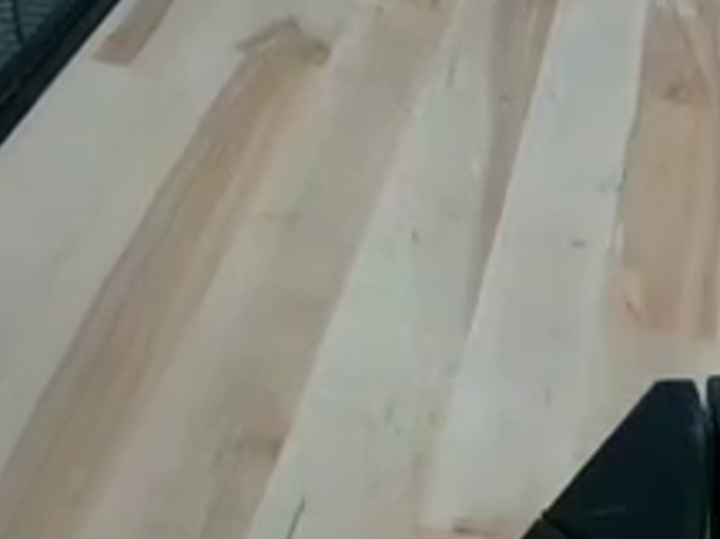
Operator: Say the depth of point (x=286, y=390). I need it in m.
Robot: 0.363
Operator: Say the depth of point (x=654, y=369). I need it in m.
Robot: 0.367
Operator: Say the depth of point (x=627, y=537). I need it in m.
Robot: 0.070
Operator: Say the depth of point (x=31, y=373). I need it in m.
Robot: 0.369
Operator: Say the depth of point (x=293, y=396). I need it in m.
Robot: 0.362
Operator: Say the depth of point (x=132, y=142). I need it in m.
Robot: 0.446
